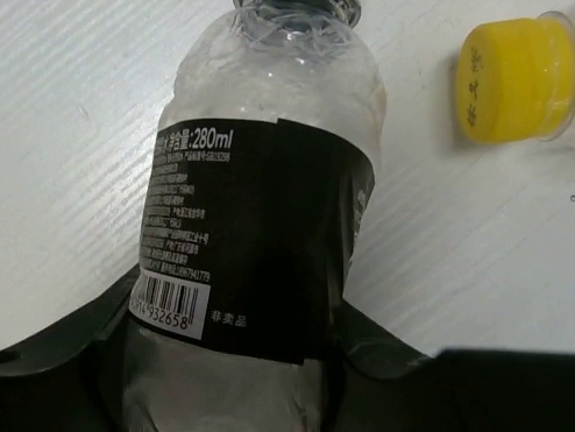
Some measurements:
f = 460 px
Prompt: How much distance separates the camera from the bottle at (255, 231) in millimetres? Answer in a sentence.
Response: The camera sees the bottle at (255, 231) at a depth of 85 mm.

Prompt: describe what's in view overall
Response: a clear plastic bottle with a black label and white printing lies between dark gripper fingers on a pale surface. off to the right there's a yellow cap-like piece with handwriting on it, attached to something clear that runs out of the frame.

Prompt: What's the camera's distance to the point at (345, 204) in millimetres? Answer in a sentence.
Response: The distance between the lens and the point at (345, 204) is 94 mm.

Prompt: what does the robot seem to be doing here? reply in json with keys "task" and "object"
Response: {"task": "grasping or lining up to grasp", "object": "clear plastic bottle with a black label"}

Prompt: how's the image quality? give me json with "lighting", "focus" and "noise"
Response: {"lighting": "indoor, a bit dim and uneven", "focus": "slightly soft, larger print readable but small print blurry", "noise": "some grain"}

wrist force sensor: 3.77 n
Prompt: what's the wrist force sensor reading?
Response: the wrist force sensor reads 3.77 n.

